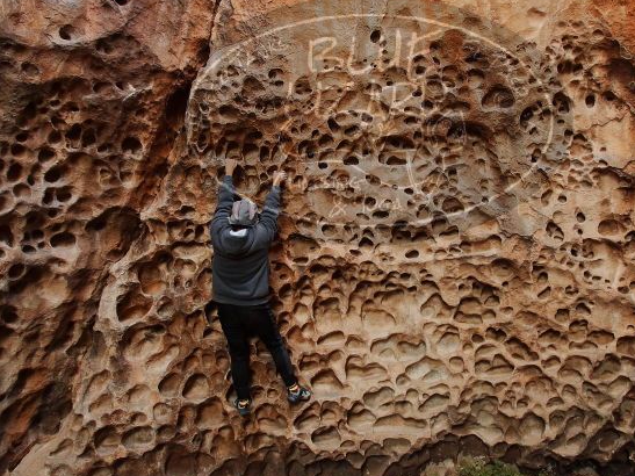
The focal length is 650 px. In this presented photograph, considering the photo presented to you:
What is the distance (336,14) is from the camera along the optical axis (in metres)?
3.88

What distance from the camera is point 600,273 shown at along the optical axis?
3853 millimetres

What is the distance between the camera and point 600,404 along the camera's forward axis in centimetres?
394

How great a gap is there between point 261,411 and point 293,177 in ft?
4.88

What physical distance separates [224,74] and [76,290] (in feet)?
5.15

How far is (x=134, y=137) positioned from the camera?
4.03m

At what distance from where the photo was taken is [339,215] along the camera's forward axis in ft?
13.2

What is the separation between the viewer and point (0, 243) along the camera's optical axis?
12.5 feet

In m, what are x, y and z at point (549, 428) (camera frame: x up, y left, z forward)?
(-1.21, -1.46, 4.02)

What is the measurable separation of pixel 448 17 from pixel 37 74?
235 cm

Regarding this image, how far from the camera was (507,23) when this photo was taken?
151 inches

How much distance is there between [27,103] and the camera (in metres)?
3.76

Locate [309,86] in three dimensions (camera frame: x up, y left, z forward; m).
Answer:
(0.90, 0.04, 3.92)

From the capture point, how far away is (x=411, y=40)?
3.89 metres

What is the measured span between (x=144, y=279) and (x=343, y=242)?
1.22 meters

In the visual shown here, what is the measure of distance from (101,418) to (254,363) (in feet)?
3.10

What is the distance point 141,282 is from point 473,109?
7.39 feet

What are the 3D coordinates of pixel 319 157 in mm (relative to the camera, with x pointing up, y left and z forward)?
(489, -17, 3989)
